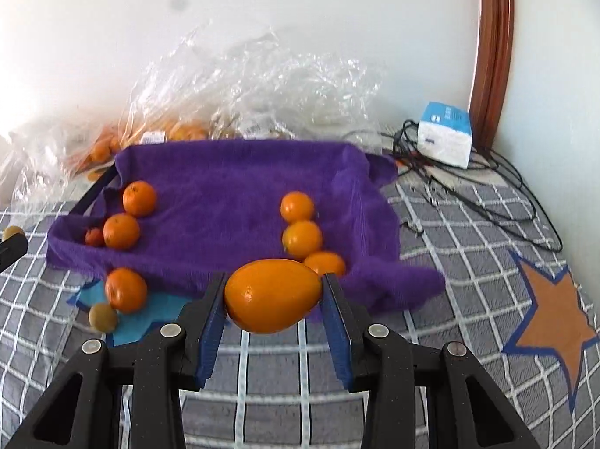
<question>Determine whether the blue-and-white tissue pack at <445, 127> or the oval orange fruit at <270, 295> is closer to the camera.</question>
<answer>the oval orange fruit</answer>
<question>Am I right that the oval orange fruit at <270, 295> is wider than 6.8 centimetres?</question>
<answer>no</answer>
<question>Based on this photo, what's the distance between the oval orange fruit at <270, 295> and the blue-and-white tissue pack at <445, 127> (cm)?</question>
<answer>37.4 centimetres</answer>
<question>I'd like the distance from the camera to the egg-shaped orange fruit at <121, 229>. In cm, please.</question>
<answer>24.1 centimetres</answer>
